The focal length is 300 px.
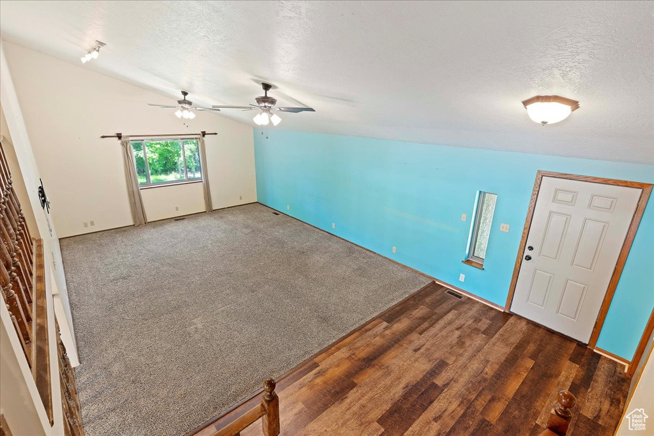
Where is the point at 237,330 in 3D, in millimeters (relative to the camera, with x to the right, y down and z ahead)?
(-1154, 1454, 3820)

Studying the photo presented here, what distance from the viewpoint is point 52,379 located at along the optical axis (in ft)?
4.75

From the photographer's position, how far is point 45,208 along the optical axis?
168 inches

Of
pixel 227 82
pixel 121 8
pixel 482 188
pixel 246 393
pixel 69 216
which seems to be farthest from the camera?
pixel 69 216

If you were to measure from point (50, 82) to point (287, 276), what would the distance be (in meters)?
5.73

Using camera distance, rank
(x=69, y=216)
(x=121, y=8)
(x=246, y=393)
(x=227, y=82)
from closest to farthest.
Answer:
1. (x=121, y=8)
2. (x=246, y=393)
3. (x=227, y=82)
4. (x=69, y=216)

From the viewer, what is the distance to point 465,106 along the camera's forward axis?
2537mm

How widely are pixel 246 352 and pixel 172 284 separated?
2.10 metres

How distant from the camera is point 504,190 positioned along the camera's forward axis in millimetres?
4082

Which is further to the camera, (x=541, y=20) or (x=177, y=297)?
(x=177, y=297)

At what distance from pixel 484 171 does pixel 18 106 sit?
7.54 m

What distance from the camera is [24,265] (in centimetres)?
183

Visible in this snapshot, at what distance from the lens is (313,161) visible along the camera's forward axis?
22.6ft

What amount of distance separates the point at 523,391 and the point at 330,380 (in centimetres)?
195

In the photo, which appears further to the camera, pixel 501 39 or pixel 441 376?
pixel 441 376

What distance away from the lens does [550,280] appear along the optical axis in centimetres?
386

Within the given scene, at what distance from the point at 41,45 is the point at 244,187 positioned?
5.02 m

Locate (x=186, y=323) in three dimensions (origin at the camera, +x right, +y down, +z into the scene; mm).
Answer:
(-1856, 1397, 3914)

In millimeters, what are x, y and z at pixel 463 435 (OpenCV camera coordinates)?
(1185, 1878, 2568)

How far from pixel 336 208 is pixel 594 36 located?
5.54 m

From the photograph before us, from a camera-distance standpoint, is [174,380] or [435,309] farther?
[435,309]

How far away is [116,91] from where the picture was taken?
6.25m

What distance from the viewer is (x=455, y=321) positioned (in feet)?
13.3
